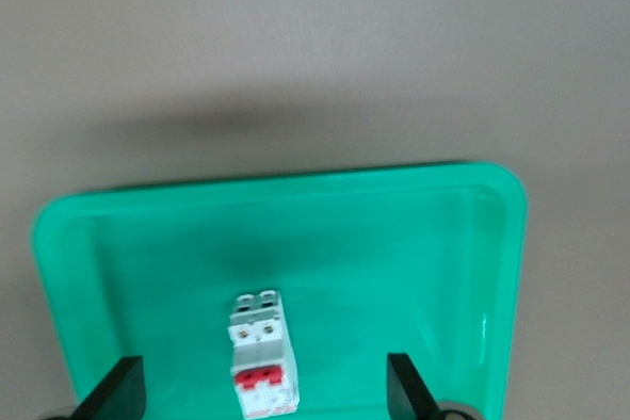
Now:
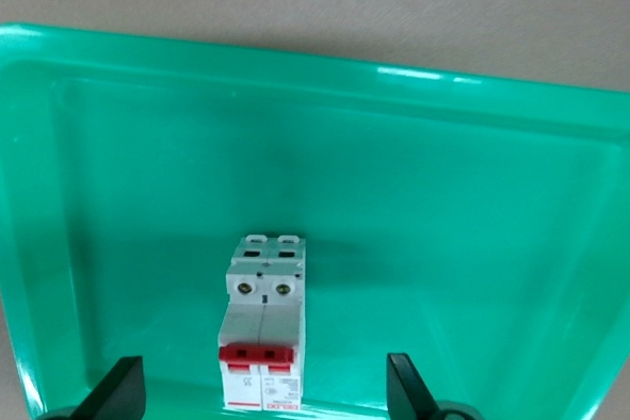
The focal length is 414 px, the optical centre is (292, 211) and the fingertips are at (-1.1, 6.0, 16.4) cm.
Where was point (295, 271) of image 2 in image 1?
[274, 315]
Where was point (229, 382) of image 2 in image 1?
[243, 400]
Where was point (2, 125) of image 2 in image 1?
[64, 258]
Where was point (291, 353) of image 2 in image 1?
[280, 369]
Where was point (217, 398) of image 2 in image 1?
out of view
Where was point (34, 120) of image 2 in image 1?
[82, 249]
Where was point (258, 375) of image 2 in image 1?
[262, 391]
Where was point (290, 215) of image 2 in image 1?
[267, 277]
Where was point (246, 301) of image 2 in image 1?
[245, 342]
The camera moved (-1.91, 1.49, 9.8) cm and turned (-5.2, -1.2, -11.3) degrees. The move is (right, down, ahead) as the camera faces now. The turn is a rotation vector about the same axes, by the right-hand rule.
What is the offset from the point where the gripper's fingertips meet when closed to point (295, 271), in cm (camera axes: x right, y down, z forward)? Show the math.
Same point in image 1: (274, 315)
Lens distortion: small
With the camera's turn undone = (274, 315) rotated by (5.2, 1.2, 11.3) degrees = (267, 271)
Shift in x = 267 - 295 = -28 px
Pixels from centre = 267 - 292 = -25 px
Depth = (focal length * move right - pixels from centre * move ahead) / shift = (414 * (-1.91) - (-25) * 9.8) / (-28) = (-790.74 - (-245)) / (-28) = -545.74 / (-28) = 19.5 cm
Right of the camera = (x - centre x) * depth / focal length = (295 - 292) * 19.5 / 414 = 0.1 cm
Down from the camera = (y - centre y) * depth / focal length = (271 - 211) * 19.5 / 414 = 2.8 cm
Offset = (right, down, depth) - fingertips = (0.1, 2.8, 19.5) - (-1.1, 6.0, 16.4) = (1.2, -3.2, 3.1) cm
Is that point where the fingertips would close? no
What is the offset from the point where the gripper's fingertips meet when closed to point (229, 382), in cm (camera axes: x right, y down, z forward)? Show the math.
Same point in image 1: (243, 400)
Lens distortion: small
With the camera's turn undone = (243, 400) rotated by (5.2, 1.2, 11.3) degrees = (222, 344)
Shift in y = 344 - 382 = -38 px
Pixels from centre = 344 - 211 = 133 px
Depth = (focal length * move down - pixels from centre * move ahead) / shift = (414 * 1.49 - 133 * 9.8) / (-38) = (616.86 - 1303.4) / (-38) = -686.54 / (-38) = 18.1 cm
Right of the camera = (x - centre x) * depth / focal length = (229 - 292) * 18.1 / 414 = -2.8 cm
Down from the camera = (y - centre y) * depth / focal length = (382 - 211) * 18.1 / 414 = 7.5 cm
Offset = (right, down, depth) - fingertips = (-2.8, 7.5, 18.1) - (-1.1, 6.0, 16.4) = (-1.7, 1.5, 1.7) cm
Is that point where the fingertips would close? maybe
